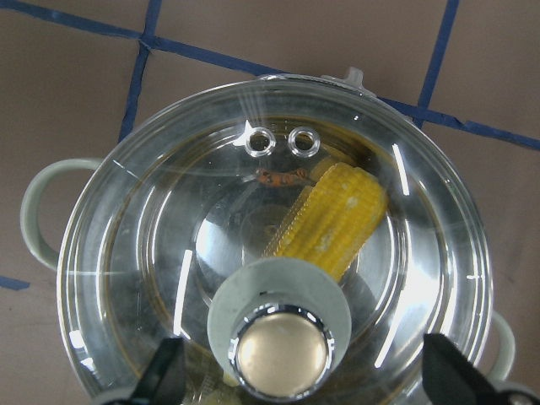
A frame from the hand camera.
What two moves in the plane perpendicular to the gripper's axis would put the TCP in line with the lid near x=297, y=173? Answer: Move the gripper 7 mm right and 64 mm up.
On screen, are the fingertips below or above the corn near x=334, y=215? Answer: In the shot, the fingertips are below the corn near x=334, y=215.
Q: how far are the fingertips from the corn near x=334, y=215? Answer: Looks like 104 mm.
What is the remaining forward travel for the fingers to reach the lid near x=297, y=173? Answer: The lid near x=297, y=173: 141 mm.
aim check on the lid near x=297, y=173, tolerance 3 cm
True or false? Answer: false
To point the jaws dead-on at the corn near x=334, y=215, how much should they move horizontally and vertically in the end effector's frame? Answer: Move 27 mm right and 39 mm up.
